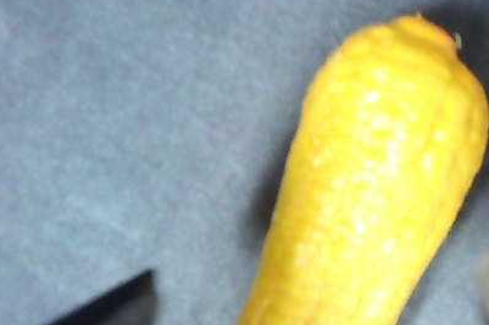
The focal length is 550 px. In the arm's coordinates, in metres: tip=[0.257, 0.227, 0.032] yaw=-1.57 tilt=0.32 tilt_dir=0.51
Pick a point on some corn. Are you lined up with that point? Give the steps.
Corn: pixel (350, 255)
Spot straight below the gripper: (322, 284)
Error right in the image ≈ 0.008 m
Error up in the image ≈ 0.012 m
Image right, in the arm's axes = (cos(yaw), sin(yaw)) = (cos(-1.57), sin(-1.57)) = (0.001, -1.000)
Image up, in the arm's axes = (-sin(yaw), cos(yaw)) = (1.000, 0.001)
Move = error right · image right + error up · image up = 0.008 · (0.001, -1.000) + 0.012 · (1.000, 0.001) = (0.012, -0.008) m
Goal = tip + move = (0.257, 0.227) + (0.012, -0.008) = (0.269, 0.219) m
Length of the move = √(0.012² + (-0.008)²) = 0.014 m
Lined up (within 0.02 m)? 0.014 < 0.02, so yes
